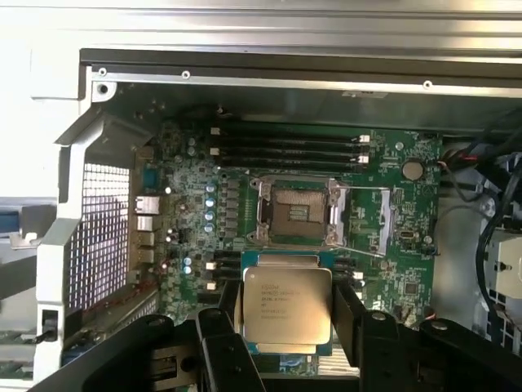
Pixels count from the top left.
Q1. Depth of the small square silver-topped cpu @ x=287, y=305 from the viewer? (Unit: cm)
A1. Approximately 13.7 cm

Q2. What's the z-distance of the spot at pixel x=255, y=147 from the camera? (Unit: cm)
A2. Approximately 33.5 cm

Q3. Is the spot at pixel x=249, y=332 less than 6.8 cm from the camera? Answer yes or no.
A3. No

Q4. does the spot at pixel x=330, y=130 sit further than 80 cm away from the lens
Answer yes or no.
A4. No

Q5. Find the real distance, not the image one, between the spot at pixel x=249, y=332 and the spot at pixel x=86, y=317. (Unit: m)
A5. Approximately 0.153 m

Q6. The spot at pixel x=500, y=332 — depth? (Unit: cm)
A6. Approximately 31.6 cm

